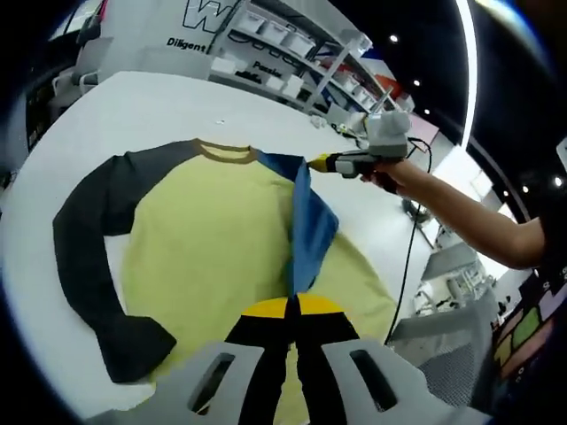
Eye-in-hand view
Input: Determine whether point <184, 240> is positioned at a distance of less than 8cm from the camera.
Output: no
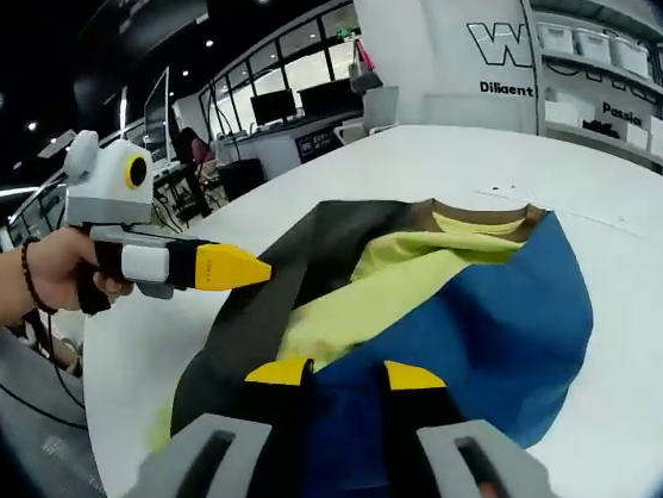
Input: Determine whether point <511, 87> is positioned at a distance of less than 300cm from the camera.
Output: yes
